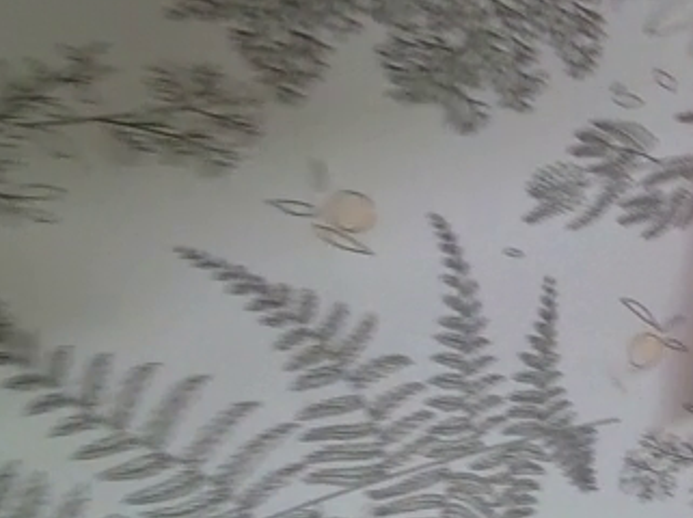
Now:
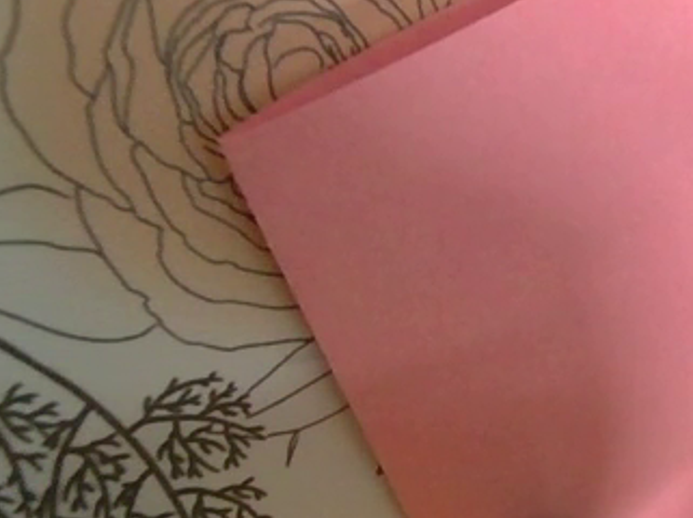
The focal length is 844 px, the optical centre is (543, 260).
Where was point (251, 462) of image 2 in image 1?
[600, 3]
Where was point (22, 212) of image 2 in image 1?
out of view
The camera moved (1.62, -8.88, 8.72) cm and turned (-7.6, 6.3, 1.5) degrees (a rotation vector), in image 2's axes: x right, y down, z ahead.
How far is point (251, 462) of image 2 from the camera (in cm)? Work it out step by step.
In image 1: (600, 3)
Lens distortion: small
Without the rotation = (600, 3) rotated by (7.6, -6.3, -1.5) degrees = (499, -125)
Disparity in y = -125 - 462 = -587 px
Pixels from centre = -125 - 260 = -385 px
Depth = (focal length * move down - pixels from centre * move ahead) / disparity = (844 * (-8.88) - (-385) * 8.72) / (-587) = (-7494.72 - (-3357.2)) / (-587) = -4137.52 / (-587) = 7.0 cm
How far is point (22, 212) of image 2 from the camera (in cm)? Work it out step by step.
In image 1: out of view, so can't triangulate
Depth ~ 5.5 cm
